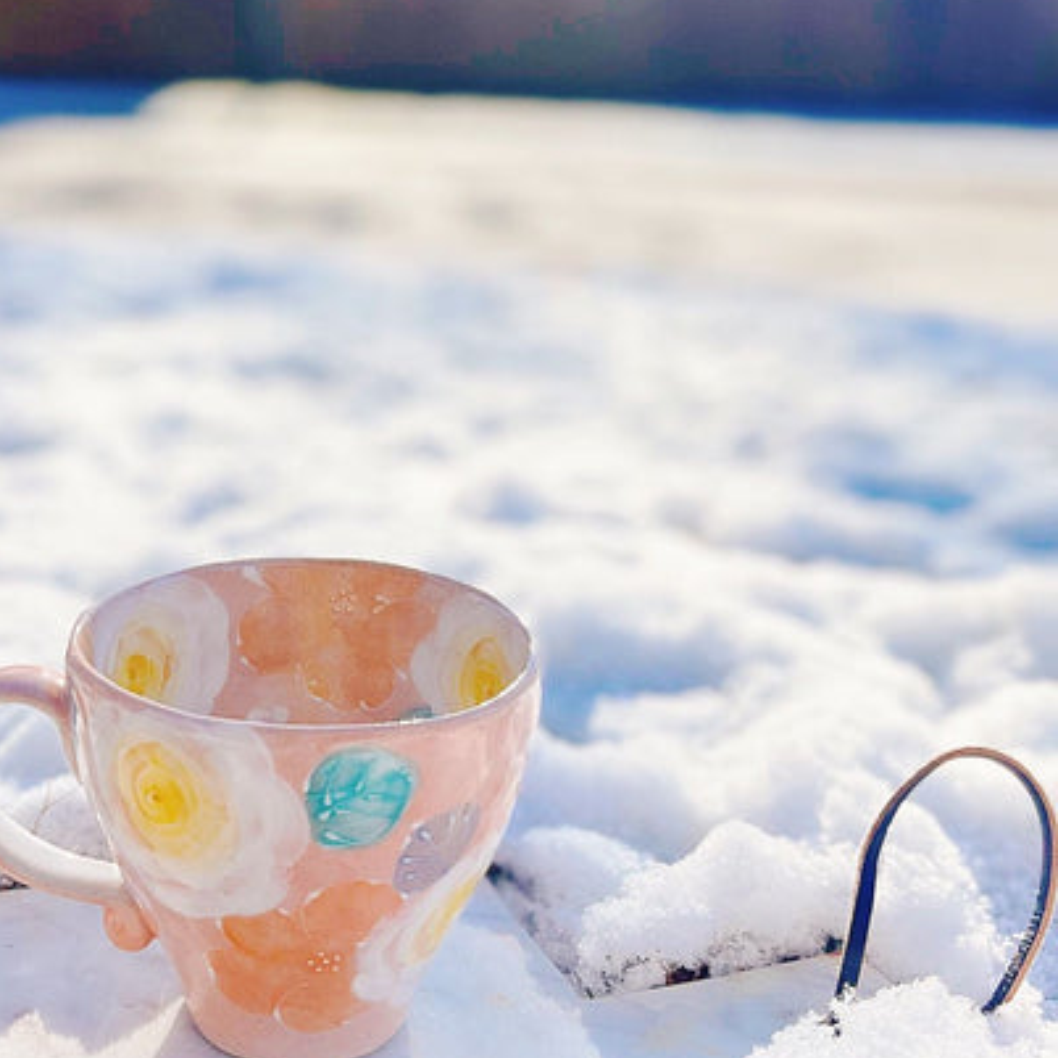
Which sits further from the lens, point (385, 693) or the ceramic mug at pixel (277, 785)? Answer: point (385, 693)
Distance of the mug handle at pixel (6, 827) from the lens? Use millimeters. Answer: 493 mm
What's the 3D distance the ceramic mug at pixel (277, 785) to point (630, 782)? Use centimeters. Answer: 23 cm
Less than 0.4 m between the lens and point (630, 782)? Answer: no
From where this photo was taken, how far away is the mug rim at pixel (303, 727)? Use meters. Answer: 0.43 m
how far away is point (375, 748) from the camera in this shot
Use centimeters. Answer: 44 cm
